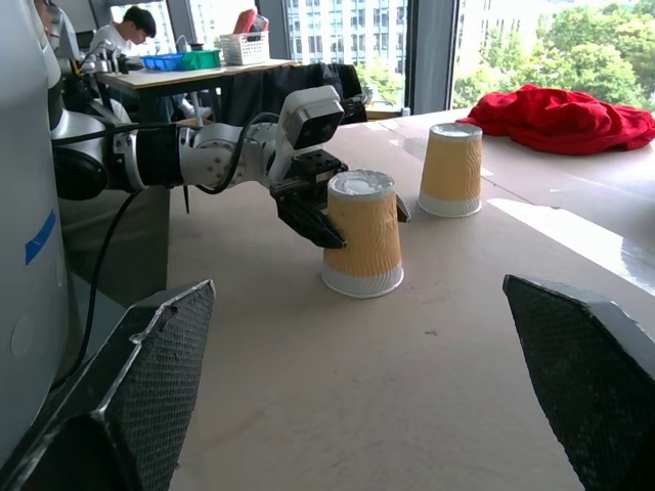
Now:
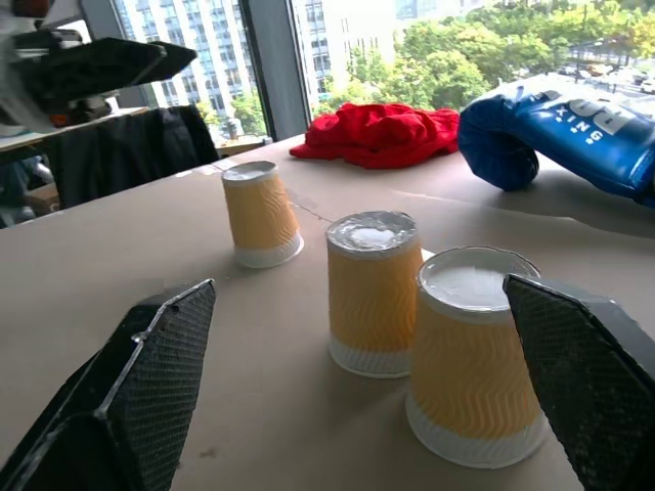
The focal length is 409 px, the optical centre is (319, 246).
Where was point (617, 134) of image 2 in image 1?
out of view
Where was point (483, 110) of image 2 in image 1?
out of view
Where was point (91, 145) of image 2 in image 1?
[255, 88]
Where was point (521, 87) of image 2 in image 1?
out of view
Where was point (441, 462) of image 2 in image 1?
hidden
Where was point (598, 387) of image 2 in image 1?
on the gripper
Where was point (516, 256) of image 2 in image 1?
out of view
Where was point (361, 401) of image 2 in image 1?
hidden
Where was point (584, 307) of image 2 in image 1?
on the gripper
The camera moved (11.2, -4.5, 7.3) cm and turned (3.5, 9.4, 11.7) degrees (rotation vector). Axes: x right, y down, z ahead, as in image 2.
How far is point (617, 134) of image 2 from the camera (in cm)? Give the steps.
Same point in image 1: out of view, so can't triangulate
Depth by eye ≈ 34.4 cm
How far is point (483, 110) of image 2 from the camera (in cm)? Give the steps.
Same point in image 1: out of view, so can't triangulate
Depth by eye ≈ 40.9 cm
